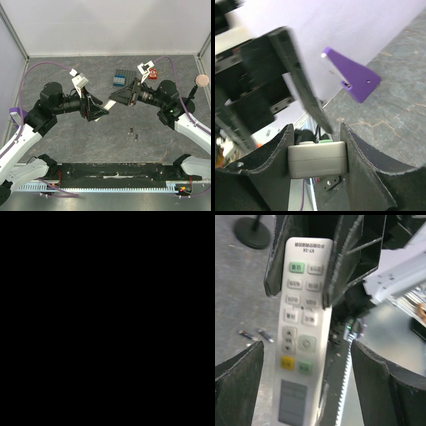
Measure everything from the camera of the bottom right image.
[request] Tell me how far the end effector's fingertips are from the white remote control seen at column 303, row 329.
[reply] My estimate: 0.023 metres.
